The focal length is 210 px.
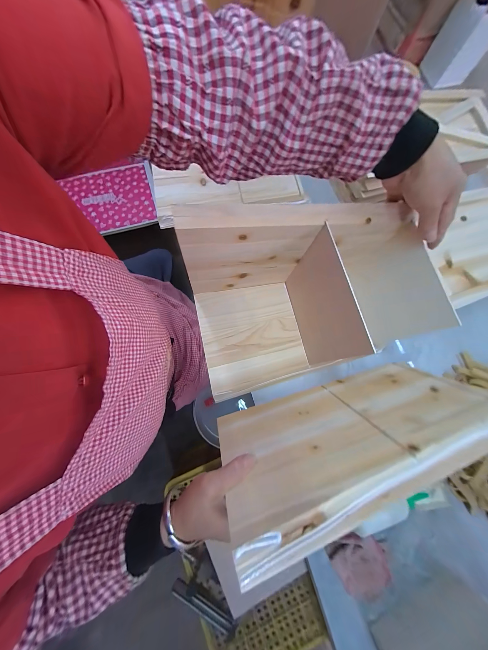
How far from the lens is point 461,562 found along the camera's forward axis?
37.7 cm

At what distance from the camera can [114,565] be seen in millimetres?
225

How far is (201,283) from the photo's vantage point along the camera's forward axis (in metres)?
0.406

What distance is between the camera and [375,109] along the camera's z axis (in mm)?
200

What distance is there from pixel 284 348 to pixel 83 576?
0.399 meters

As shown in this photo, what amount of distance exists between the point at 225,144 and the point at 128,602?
173.0 cm

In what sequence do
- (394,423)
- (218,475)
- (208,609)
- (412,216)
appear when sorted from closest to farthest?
(218,475) → (394,423) → (412,216) → (208,609)

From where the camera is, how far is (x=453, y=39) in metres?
0.635

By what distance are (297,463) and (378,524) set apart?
0.243m

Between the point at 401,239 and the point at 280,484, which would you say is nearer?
the point at 280,484

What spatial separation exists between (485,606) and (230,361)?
0.528m

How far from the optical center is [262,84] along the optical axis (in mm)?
172

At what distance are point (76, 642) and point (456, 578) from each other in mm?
1592

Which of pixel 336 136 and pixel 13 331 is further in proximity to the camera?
pixel 336 136

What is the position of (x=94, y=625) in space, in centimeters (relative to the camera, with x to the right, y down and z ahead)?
(-69.1, 139.2, 98.5)

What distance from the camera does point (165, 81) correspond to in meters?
0.149

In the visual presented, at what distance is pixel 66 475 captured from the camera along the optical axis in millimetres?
169

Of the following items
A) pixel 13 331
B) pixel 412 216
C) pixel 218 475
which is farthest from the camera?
pixel 412 216

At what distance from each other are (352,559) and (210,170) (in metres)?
0.596

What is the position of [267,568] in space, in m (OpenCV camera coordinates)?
(0.019, 0.203, 0.177)

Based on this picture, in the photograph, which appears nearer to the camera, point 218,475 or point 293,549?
point 293,549

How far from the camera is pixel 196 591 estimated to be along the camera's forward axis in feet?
2.121

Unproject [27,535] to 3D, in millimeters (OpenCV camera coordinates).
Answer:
(-150, 146, 148)
